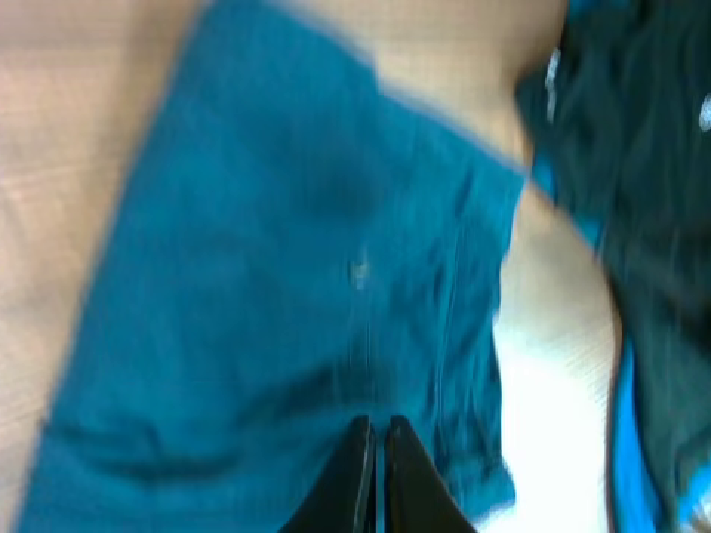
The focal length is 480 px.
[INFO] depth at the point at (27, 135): 0.203 m.
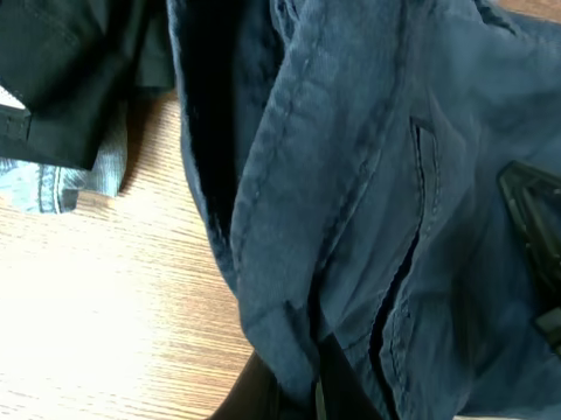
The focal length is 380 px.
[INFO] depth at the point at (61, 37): 0.169 m.
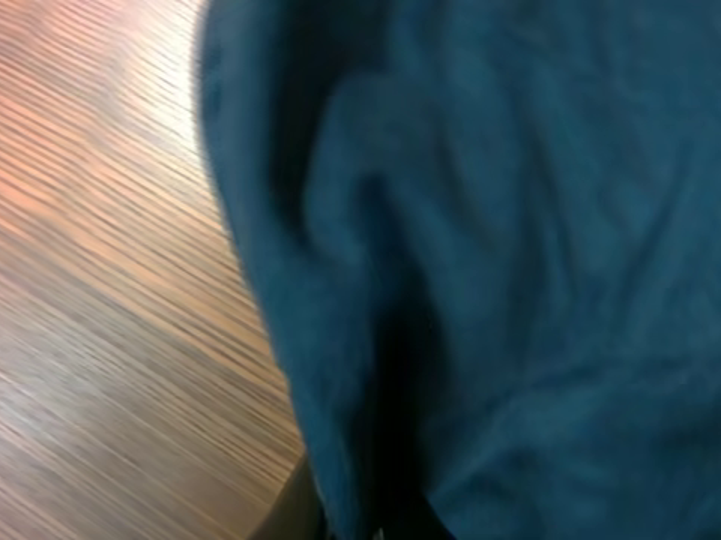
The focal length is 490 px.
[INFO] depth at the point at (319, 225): 0.152 m.
